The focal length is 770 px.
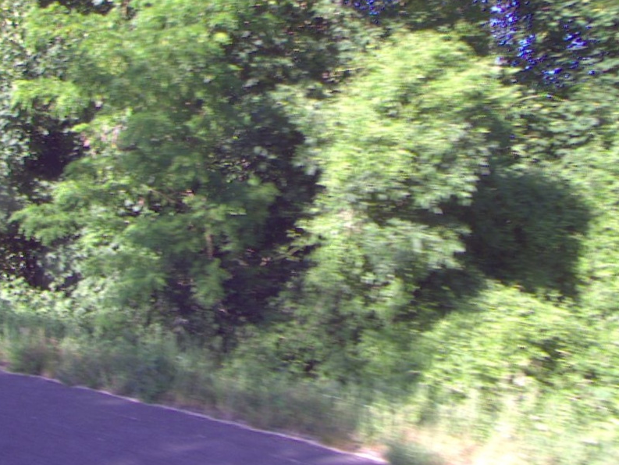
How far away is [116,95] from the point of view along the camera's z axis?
308 inches

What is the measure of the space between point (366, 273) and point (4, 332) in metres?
4.41

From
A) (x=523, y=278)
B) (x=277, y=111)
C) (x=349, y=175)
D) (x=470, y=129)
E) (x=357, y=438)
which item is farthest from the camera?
(x=523, y=278)

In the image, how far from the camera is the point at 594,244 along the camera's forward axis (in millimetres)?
10545

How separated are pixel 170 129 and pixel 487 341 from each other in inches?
147

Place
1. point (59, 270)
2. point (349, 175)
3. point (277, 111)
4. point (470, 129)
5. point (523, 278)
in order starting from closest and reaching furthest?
point (349, 175) < point (470, 129) < point (277, 111) < point (523, 278) < point (59, 270)

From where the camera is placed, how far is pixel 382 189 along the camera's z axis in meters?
7.89

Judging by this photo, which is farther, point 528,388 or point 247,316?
point 247,316

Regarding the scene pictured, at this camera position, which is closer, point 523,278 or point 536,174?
point 523,278

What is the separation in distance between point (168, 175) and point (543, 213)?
5.02 metres

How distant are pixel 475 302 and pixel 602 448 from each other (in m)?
1.84

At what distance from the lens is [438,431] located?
6909 millimetres

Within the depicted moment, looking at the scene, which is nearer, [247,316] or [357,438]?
[357,438]

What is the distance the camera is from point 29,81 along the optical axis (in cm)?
1151

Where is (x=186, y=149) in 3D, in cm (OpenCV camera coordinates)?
(-142, -92, 882)

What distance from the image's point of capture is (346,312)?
8466 millimetres

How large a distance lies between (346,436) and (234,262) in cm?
336

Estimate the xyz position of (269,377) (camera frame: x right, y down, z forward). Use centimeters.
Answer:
(-43, 148, 820)

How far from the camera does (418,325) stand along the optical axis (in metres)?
8.40

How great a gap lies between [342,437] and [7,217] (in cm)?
743

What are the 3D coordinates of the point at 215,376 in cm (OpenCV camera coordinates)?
(-97, 144, 796)

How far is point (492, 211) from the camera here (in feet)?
33.7

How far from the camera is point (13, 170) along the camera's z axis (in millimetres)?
11070
